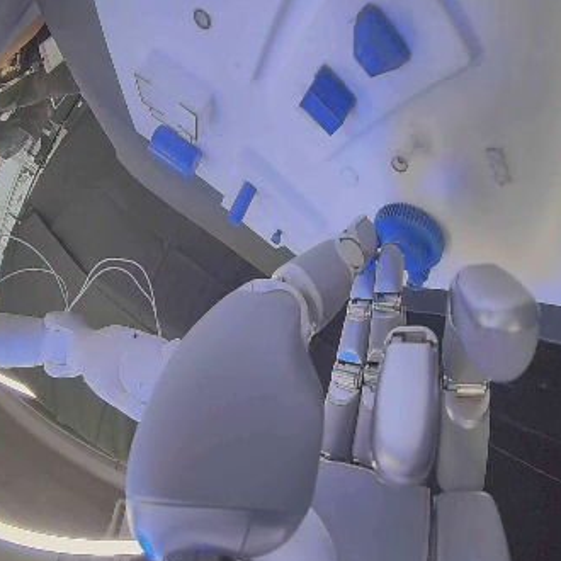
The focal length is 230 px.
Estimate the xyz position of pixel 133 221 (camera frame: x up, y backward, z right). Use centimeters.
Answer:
(27.5, -112.0, -79.3)

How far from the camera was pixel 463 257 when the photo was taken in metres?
0.15

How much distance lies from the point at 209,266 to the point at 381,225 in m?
1.19

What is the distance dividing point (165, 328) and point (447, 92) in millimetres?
1317

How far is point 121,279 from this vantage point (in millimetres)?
1065

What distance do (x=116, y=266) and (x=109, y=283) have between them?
3.08 inches

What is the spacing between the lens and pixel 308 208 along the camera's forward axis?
0.775 ft

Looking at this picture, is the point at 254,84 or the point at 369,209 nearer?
the point at 254,84

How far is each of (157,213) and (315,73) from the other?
1.28 meters

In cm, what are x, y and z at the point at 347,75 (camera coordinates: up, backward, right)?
(8.2, -9.6, 3.0)

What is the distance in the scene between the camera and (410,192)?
0.467ft

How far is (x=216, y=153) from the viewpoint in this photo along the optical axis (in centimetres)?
25.7

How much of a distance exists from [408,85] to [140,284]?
1311 millimetres

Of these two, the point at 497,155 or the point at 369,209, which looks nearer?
the point at 497,155

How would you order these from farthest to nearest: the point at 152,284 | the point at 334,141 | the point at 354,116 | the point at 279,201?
the point at 152,284, the point at 279,201, the point at 334,141, the point at 354,116

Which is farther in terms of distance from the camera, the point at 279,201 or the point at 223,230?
the point at 223,230

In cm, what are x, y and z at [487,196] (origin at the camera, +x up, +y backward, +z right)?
(4.5, -9.8, 11.7)

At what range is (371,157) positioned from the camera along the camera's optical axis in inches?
5.56

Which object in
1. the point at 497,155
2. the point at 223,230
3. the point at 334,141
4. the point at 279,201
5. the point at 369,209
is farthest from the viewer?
the point at 223,230

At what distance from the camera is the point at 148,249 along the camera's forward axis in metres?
1.15

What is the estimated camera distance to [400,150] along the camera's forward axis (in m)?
0.11

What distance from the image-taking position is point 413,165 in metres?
0.12

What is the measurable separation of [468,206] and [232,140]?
0.681 feet
